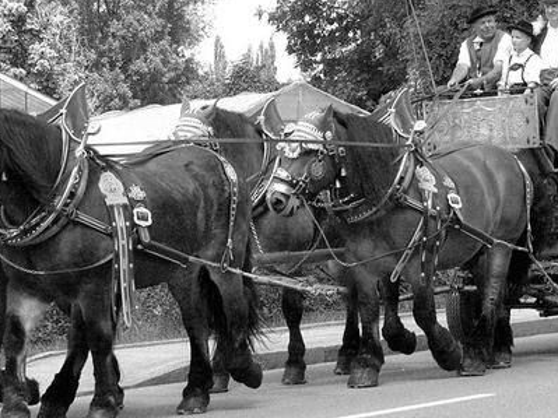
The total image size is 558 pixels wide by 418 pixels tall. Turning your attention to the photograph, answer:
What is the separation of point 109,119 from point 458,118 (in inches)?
480

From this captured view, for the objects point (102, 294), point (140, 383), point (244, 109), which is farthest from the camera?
point (244, 109)

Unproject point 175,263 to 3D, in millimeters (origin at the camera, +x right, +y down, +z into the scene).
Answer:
(-766, 404, 11578)

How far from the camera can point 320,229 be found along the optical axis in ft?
44.5

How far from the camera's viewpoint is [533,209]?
14342 millimetres

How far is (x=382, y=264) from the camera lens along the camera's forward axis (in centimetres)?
1293

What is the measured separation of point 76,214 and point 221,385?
3.09m

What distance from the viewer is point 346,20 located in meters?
44.9

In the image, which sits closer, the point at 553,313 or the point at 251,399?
the point at 251,399

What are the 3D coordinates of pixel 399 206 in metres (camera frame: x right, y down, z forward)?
(1.00, -0.02, 12.99)

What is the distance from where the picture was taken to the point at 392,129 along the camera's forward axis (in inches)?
519

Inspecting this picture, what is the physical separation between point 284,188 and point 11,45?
48319 mm

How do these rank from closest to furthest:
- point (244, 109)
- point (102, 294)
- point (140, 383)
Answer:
point (102, 294) → point (140, 383) → point (244, 109)

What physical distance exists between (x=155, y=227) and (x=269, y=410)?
1611mm

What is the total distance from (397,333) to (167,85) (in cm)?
5760

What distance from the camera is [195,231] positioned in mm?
11752

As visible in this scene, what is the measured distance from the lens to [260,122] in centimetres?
1433

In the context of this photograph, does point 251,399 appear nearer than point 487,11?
Yes

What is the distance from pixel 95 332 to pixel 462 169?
449 centimetres

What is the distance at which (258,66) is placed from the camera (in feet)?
136

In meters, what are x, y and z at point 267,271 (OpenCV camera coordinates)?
(-0.10, 0.59, 14.63)

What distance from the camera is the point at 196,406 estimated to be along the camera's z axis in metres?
11.5

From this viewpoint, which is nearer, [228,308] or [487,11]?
[228,308]
